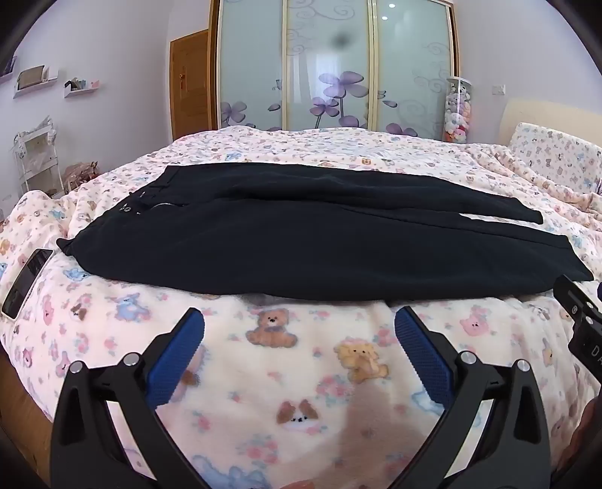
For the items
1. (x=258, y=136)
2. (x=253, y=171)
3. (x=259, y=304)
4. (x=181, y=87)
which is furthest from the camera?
(x=181, y=87)

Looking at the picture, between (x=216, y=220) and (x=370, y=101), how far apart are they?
219.7 centimetres

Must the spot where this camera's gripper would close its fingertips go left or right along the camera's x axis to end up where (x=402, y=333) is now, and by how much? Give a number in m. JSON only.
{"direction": "right", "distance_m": 0.051}

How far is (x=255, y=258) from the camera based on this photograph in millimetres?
208

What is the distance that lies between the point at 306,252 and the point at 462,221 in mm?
257

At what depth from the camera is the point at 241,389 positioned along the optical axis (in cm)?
10.8

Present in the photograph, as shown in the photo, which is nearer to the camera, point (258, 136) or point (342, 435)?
point (342, 435)

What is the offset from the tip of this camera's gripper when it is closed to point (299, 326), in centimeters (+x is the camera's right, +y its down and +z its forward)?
(0.0, 2.1, 2.3)

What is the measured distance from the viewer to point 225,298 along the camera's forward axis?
0.560 feet

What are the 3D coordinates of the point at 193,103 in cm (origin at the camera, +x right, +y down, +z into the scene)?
(-142.3, -189.4, 239.3)

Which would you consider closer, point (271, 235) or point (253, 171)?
point (271, 235)

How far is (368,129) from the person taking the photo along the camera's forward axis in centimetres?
197.7

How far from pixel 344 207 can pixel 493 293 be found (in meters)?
0.22

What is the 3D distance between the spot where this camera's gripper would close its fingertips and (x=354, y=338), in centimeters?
4.7

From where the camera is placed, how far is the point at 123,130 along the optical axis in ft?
5.99

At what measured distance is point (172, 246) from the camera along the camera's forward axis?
0.705 feet

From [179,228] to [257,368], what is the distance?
0.653 feet

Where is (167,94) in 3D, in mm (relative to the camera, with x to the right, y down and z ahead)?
(-1915, -2178, 2386)

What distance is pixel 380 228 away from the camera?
0.27 meters

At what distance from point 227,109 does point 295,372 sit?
256.2cm

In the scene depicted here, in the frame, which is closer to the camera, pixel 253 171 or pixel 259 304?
pixel 259 304

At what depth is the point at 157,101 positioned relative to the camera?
7.336 ft

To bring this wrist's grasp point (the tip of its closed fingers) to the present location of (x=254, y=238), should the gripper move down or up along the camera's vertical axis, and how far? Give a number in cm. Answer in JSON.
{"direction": "up", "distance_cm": 4.3}

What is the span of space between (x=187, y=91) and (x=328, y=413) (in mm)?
3495

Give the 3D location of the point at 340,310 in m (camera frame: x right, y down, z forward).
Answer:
(0.029, 0.048, 0.165)

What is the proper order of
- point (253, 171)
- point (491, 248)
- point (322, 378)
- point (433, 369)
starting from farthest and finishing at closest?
point (253, 171) → point (491, 248) → point (322, 378) → point (433, 369)

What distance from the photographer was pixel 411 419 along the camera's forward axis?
0.291 ft
